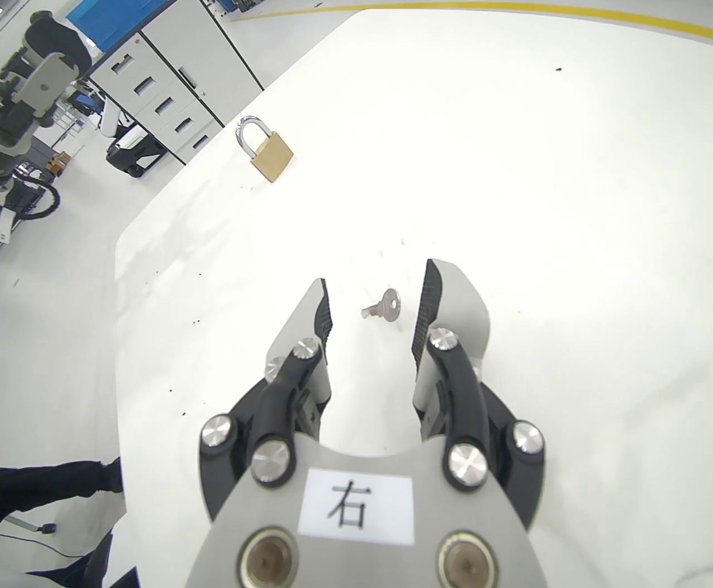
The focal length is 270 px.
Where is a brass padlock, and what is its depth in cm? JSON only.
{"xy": [273, 156], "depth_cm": 28.8}
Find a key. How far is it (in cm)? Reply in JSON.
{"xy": [387, 307], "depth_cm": 16.2}
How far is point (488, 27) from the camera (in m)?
0.253
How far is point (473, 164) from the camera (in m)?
0.186
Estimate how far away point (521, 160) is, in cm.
17.2
